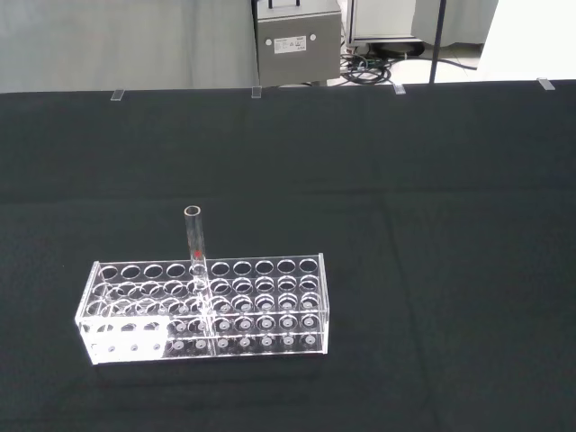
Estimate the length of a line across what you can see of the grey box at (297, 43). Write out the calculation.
Actual size ≈ 29.8 cm
Edge pixels: (257, 43), (339, 43)
Size in the image = 339 - 257 = 82 px
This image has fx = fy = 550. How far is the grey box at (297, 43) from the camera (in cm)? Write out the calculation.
Depth = focal length * actual size / size in the image = 550 * 29.8 / 82 = 199.9 cm
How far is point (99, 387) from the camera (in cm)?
56.6
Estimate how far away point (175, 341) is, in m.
0.596
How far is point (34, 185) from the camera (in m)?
0.827
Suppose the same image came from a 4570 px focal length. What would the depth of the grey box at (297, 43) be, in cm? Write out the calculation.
Depth = focal length * actual size / size in the image = 4570 * 29.8 / 82 = 1660.8 cm
